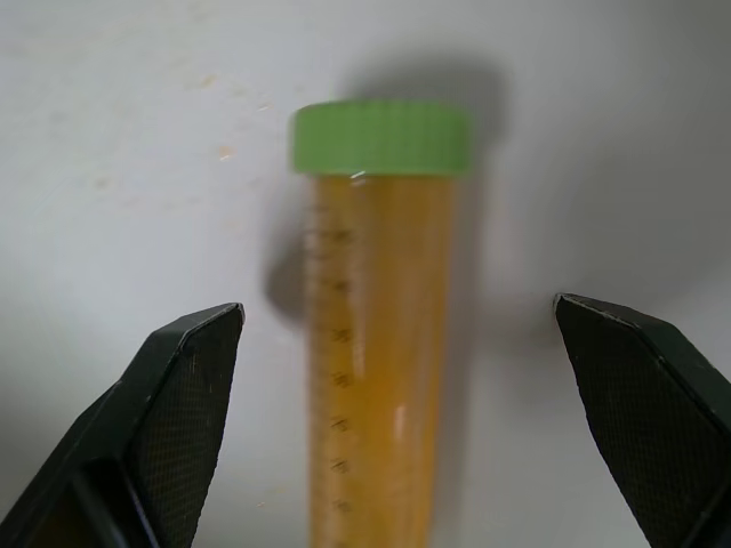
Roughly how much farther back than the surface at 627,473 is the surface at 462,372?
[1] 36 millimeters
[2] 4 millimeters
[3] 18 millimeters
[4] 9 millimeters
1
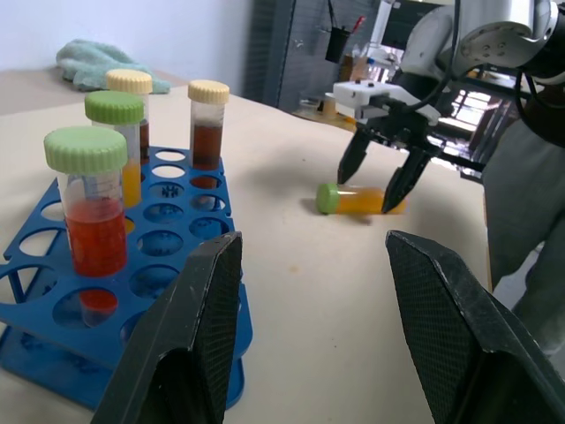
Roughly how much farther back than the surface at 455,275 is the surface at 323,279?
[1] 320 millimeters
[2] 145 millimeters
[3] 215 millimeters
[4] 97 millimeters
3
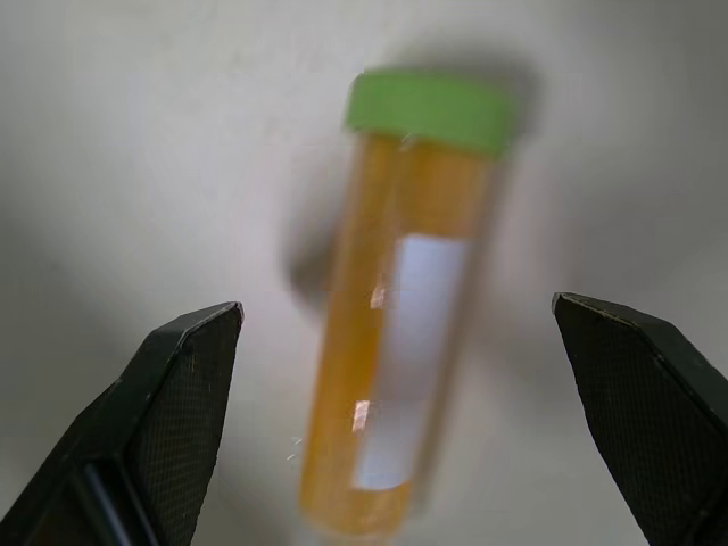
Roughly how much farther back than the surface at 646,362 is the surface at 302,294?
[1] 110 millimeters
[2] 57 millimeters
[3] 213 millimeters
2
